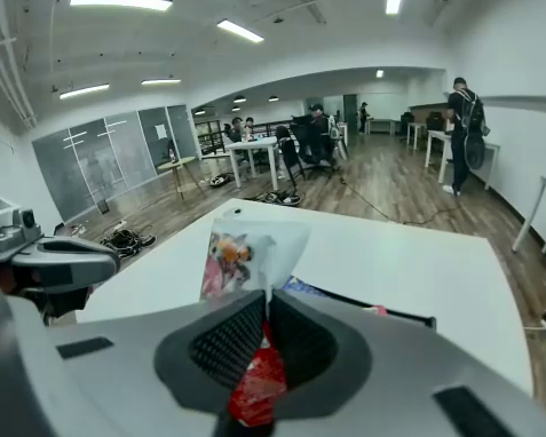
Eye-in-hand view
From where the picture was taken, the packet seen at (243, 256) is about 0.13 m away.
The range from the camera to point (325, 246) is 0.36 m.
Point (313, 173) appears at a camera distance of 2.98 m.
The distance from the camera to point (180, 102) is 4.61 m.
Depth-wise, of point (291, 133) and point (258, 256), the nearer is point (258, 256).
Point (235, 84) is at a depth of 3.90 m.
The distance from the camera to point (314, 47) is 2.80 m.
